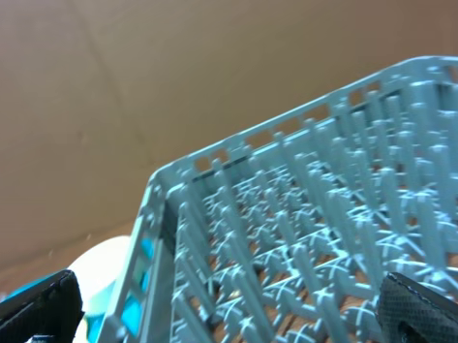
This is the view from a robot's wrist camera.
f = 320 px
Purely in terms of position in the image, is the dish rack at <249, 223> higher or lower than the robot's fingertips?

higher

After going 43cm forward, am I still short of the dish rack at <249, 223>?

nope

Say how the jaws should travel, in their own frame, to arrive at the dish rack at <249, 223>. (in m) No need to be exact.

right by 0.03m / down by 0.19m / forward by 0.32m

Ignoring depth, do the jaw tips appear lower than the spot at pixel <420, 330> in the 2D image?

nope

